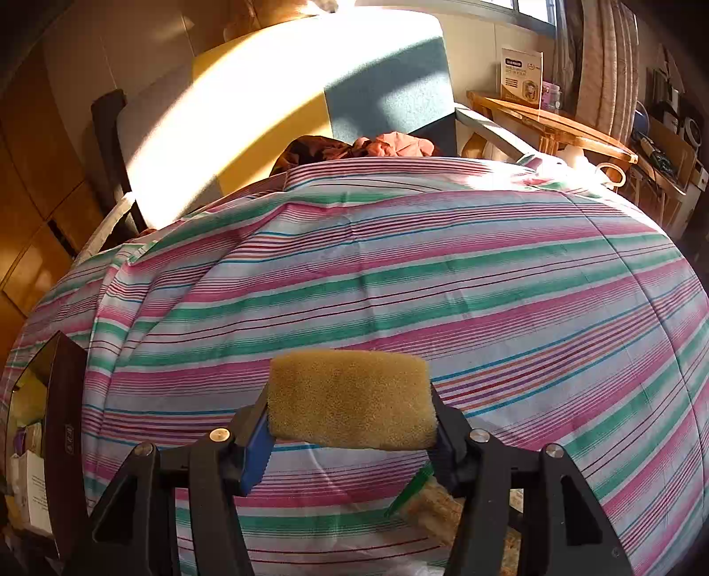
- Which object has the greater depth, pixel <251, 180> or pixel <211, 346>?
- Pixel <251, 180>
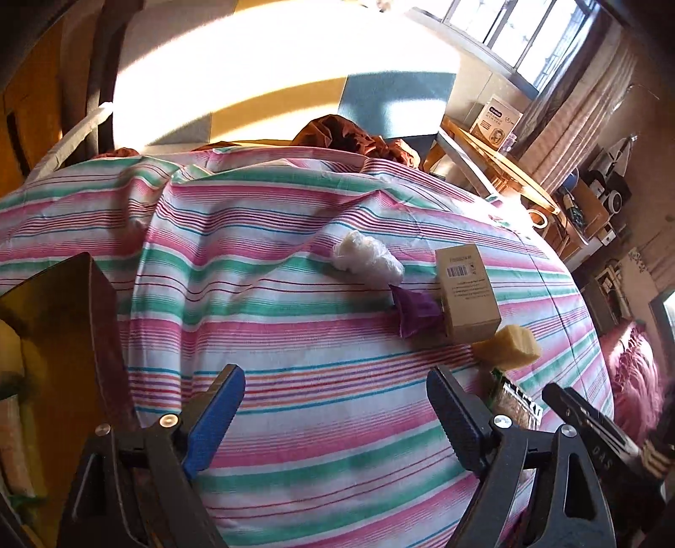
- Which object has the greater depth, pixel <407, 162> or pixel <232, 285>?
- Pixel <407, 162>
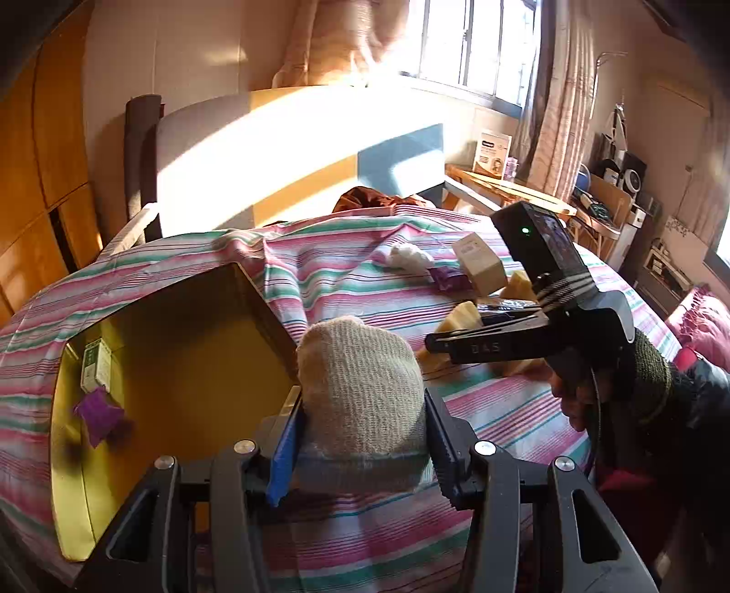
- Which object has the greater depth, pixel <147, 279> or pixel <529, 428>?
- Pixel <147, 279>
